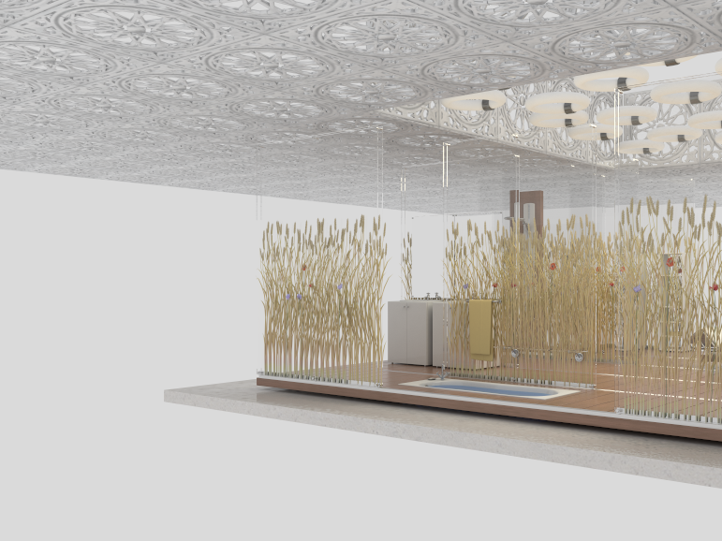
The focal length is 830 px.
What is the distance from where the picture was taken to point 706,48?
608 centimetres

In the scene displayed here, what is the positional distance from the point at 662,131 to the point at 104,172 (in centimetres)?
963

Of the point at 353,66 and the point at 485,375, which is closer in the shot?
the point at 353,66

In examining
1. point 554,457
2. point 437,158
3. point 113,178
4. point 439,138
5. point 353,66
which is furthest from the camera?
point 113,178

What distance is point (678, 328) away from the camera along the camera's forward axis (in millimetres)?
6214

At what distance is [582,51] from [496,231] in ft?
9.28

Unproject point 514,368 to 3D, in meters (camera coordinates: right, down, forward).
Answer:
(1.60, 1.02, 8.60)

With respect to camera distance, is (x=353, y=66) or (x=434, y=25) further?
(x=353, y=66)

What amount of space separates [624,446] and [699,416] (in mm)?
618

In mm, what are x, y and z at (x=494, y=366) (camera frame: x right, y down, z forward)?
(1424, 1021, 8765)

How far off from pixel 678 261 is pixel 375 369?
3204 mm

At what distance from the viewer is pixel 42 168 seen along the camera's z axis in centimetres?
1306

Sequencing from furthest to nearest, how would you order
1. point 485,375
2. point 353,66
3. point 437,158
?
1. point 437,158
2. point 485,375
3. point 353,66

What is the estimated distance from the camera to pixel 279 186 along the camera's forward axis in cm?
918

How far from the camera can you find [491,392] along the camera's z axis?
816 cm

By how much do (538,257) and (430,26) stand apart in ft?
11.3

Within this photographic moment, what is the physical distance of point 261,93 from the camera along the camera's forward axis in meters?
7.70

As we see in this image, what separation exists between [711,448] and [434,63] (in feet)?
11.8

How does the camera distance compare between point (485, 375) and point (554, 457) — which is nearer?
point (554, 457)

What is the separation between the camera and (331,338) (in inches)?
340

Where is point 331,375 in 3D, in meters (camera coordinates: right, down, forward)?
(-0.31, 1.10, 8.64)

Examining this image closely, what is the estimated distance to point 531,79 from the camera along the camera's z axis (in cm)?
707

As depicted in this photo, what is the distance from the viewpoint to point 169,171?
13.4 m
